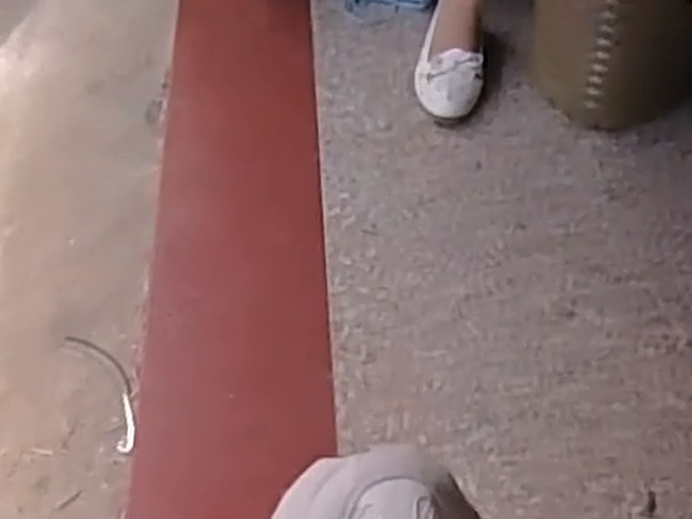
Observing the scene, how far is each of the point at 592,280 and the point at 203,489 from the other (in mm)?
496

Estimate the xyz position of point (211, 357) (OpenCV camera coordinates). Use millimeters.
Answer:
(-151, 110, 1091)

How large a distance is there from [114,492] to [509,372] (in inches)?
16.98

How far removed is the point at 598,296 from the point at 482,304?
0.131 m

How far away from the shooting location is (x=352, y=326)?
43.52 inches

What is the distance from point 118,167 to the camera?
4.275 ft

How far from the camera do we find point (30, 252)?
1250 millimetres

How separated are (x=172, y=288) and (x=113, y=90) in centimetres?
41.2

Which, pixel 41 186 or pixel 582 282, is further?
pixel 41 186

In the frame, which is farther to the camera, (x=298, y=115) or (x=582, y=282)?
(x=298, y=115)

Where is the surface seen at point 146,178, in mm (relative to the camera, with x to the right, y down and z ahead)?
(-263, -106, 1280)

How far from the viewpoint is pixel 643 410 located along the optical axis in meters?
1.015

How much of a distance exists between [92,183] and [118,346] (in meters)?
0.274

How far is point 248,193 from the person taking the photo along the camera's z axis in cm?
124.9

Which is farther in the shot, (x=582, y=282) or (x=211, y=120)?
(x=211, y=120)

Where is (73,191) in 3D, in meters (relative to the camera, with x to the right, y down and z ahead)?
(-0.362, -0.090, 1.291)

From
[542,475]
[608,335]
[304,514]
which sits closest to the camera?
[304,514]

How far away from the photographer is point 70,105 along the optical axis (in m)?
1.414

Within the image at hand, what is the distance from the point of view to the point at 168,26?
1.496 meters

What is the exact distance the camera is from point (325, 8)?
4.867 feet

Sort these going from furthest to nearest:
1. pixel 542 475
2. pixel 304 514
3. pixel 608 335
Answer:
pixel 608 335
pixel 542 475
pixel 304 514

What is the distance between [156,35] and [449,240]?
60.4cm

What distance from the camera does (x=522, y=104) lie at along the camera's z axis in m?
1.318
